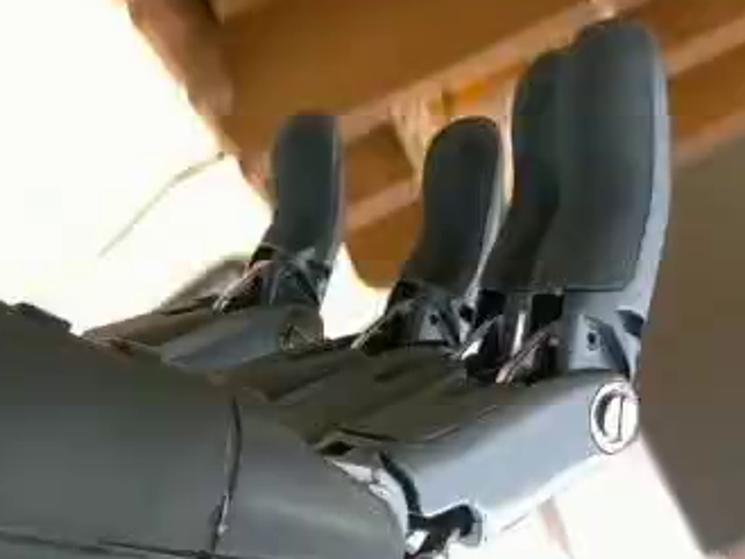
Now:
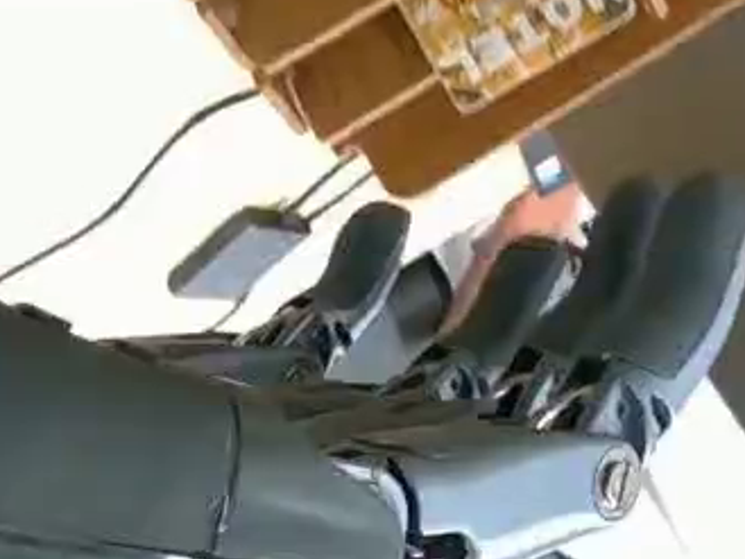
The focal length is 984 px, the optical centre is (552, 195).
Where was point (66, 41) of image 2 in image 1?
[67, 93]
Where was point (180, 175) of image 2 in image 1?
[167, 221]
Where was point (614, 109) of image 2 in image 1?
hidden
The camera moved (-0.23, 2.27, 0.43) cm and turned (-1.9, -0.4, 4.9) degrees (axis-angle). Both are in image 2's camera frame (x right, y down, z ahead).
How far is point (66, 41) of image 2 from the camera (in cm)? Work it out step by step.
Match in image 1: (67, 93)
Lens distortion: small
Without the rotation = (67, 93) rotated by (1.9, 0.4, -4.9) degrees = (66, 102)
Shift in y = 102 - 41 = 61 px
Pixels from centre = 102 - 195 = -93 px
Depth = (focal length * move down - pixels from centre * move ahead) / shift = (984 * 2.27 - (-93) * 0.43) / 61 = (2233.68 - (-39.99)) / 61 = 2273.67 / 61 = 37.3 cm
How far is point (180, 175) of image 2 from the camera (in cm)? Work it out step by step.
Match in image 1: (167, 221)
Lens distortion: small
Without the rotation = (167, 221) rotated by (1.9, 0.4, -4.9) degrees = (177, 221)
Shift in y = 221 - 175 = 46 px
Pixels from centre = 221 - 195 = 26 px
Depth = (focal length * move down - pixels from centre * move ahead) / shift = (984 * 2.27 - 26 * 0.43) / 46 = (2233.68 - 11.18) / 46 = 2222.5 / 46 = 48.3 cm
